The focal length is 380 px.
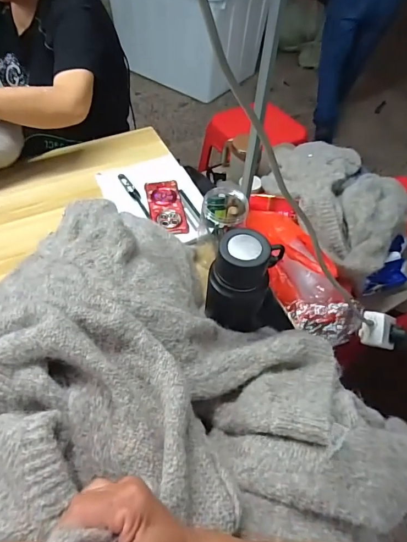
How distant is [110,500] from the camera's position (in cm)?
26.4

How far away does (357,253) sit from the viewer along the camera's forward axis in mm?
856

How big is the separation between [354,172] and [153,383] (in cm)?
85.8

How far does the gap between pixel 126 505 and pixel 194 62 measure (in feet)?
7.980

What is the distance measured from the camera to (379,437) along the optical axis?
0.446m

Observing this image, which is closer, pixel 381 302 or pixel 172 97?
pixel 381 302

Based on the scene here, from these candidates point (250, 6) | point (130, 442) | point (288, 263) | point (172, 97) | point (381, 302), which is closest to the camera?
point (130, 442)

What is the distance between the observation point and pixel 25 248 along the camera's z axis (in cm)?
79.6

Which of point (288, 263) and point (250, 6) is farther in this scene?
point (250, 6)

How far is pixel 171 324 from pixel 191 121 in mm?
2036

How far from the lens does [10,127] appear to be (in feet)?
2.642

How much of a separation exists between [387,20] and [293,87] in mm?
681

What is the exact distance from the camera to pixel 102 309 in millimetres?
425

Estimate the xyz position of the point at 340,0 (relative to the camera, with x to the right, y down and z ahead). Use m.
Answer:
(0.642, -1.271, 1.759)

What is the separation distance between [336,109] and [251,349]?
6.466ft

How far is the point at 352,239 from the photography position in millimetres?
889

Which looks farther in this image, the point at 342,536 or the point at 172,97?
the point at 172,97

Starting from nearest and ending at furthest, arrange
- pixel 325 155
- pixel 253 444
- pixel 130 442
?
pixel 130 442
pixel 253 444
pixel 325 155

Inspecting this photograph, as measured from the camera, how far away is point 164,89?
245.7cm

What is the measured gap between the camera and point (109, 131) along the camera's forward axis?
1117mm

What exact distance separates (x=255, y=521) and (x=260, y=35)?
2.580 meters

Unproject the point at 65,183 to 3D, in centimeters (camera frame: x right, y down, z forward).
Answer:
(-32.9, -21.0, 88.3)

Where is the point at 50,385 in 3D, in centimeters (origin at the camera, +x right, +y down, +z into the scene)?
(-14.7, 11.0, 36.4)
